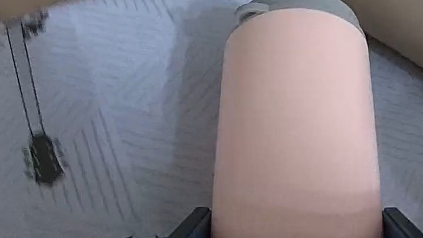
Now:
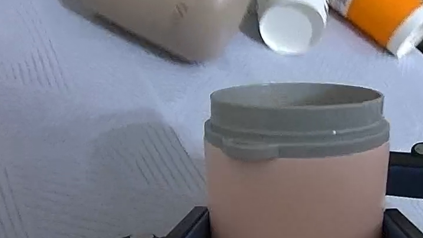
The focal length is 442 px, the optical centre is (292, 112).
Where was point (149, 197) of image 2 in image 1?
out of view
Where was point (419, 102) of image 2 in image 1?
out of view
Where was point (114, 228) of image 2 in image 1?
out of view
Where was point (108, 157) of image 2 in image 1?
hidden
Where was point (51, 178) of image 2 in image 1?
out of view
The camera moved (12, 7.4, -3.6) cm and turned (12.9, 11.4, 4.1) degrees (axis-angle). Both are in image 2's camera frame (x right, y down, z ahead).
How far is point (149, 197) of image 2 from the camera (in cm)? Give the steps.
Match in image 1: out of view, so can't triangulate
Depth ≈ 21.5 cm
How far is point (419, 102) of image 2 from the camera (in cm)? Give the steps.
Match in image 1: out of view, so can't triangulate
Depth ≈ 38.9 cm
